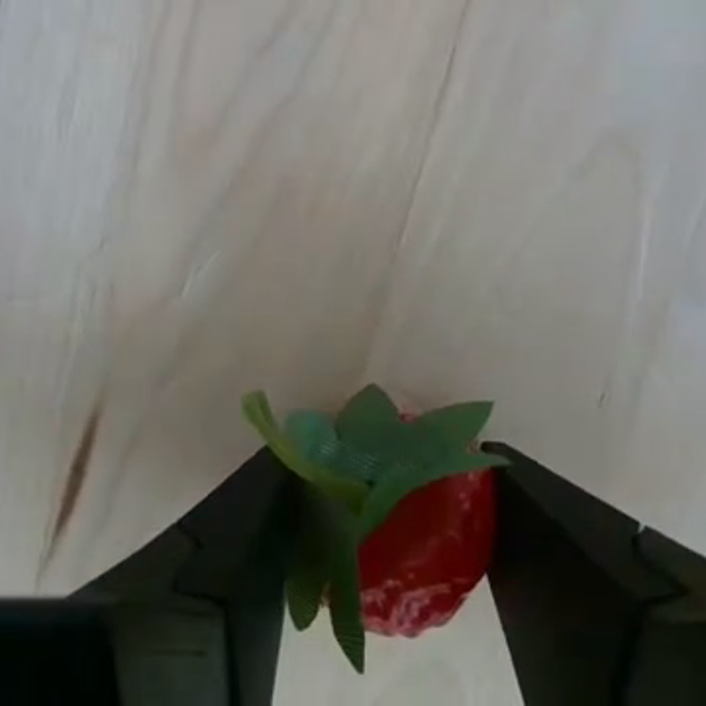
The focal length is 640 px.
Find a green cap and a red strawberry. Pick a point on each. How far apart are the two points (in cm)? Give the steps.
Green cap: at (312, 471), depth ≈ 8.9 cm
Red strawberry: at (430, 550), depth ≈ 8.7 cm
Difference in the image plane ≈ 1.9 cm
Depth difference = 8.9 − 8.7 = 0.2 cm
Total distance = √(difference in the image plane² + depth difference²) = √(1.9² + 0.2²) = 1.9 cm
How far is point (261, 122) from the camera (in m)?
0.091
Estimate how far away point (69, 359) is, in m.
0.096
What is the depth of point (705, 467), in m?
0.110
